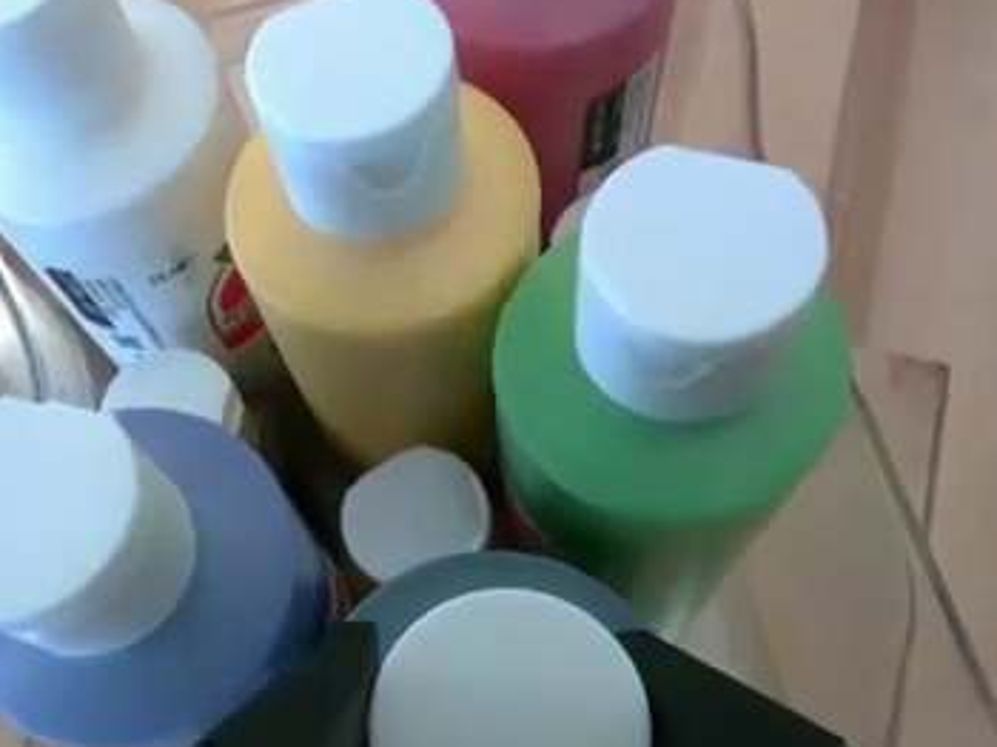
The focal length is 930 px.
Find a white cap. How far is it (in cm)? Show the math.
Location: (705, 229)
Edge pixels: (668, 421), (722, 155)
Apparent size = √((722 − 668)² + (421 − 155)²) = 271 px
True size ≈ 3.2 cm
Depth = focal length × true size / apparent size = 930 × 3.2 / 271 = 11.0 cm
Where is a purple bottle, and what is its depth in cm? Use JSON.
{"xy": [115, 554], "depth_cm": 10.0}
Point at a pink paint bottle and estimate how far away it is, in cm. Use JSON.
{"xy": [559, 41], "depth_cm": 15.3}
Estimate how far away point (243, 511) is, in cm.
12.7
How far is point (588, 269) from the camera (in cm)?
10.7
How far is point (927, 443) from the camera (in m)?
0.26
